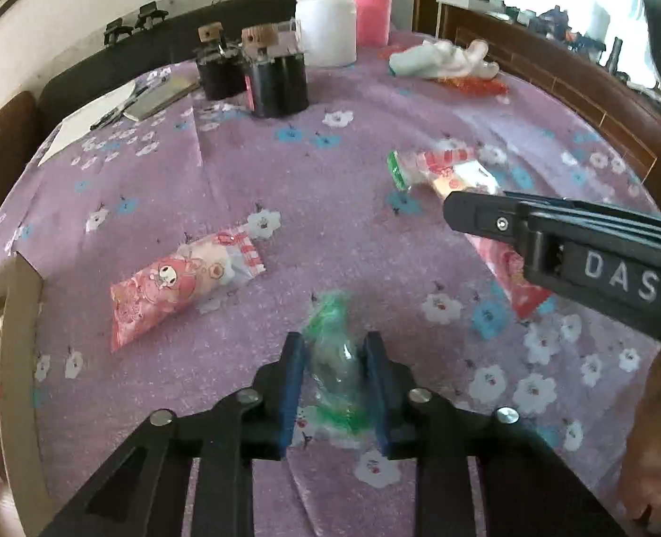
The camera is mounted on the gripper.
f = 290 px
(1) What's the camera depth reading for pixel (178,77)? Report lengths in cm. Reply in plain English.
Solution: Somewhere near 34.7 centimeters.
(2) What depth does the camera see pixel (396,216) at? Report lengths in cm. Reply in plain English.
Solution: Roughly 17.1 centimeters.
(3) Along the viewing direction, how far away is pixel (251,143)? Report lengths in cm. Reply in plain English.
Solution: The depth is 21.8 centimeters.
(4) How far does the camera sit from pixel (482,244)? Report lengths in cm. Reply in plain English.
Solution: Pixel (482,244) sits about 12.3 centimeters away.
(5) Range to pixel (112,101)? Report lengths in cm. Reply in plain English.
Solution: Approximately 34.3 centimeters.
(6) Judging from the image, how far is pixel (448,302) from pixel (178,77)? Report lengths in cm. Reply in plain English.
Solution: They're about 49.2 centimeters apart.
